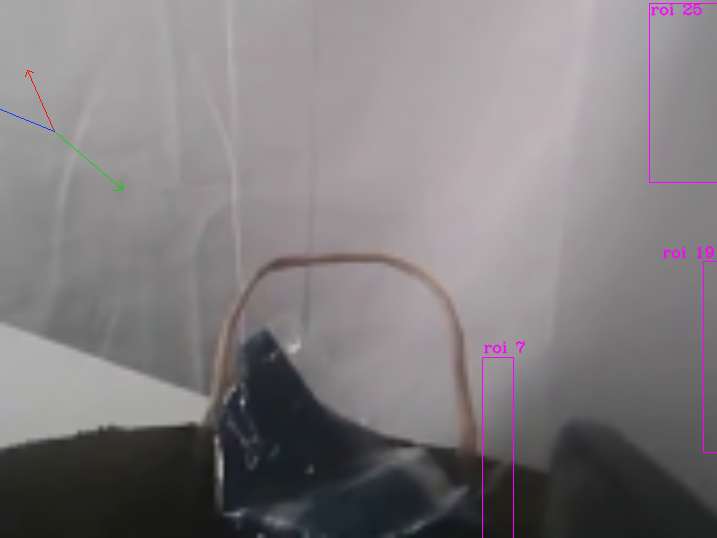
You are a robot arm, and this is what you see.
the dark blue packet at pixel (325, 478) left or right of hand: Right.
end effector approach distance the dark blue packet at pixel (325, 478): 11.8 cm.
